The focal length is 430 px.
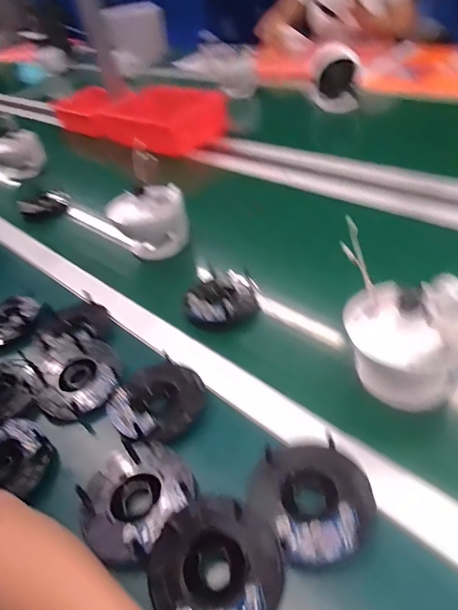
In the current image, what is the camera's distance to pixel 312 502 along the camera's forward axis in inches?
14.69

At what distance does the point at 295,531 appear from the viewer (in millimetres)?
342

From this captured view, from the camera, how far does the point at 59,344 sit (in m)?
0.557

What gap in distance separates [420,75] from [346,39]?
397 millimetres

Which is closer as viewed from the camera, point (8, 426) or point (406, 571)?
point (406, 571)

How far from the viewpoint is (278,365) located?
600 millimetres

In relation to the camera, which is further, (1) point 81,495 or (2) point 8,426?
(2) point 8,426

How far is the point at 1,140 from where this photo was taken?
103.5 cm

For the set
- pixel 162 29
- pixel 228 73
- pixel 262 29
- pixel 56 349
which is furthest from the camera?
pixel 162 29

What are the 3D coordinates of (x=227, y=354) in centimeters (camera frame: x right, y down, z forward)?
(-0.2, 6.9, 60.4)

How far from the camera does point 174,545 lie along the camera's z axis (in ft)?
1.162

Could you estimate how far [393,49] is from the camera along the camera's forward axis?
1277 mm

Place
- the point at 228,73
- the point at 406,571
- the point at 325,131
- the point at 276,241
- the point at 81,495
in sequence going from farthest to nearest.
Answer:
the point at 228,73
the point at 325,131
the point at 276,241
the point at 81,495
the point at 406,571

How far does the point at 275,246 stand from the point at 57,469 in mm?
658

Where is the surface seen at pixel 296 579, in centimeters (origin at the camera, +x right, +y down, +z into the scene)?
(5.3, 21.4, 33.8)

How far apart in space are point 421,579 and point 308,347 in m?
0.313

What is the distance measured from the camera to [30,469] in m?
0.430

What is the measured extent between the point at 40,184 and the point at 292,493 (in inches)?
42.98

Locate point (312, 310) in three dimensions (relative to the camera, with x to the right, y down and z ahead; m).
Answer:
(0.198, 0.012, 1.022)

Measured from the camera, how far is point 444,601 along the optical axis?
0.305 m

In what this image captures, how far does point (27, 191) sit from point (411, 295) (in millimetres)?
1068

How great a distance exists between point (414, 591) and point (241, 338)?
13.54 inches

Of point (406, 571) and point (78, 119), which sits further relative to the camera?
point (78, 119)
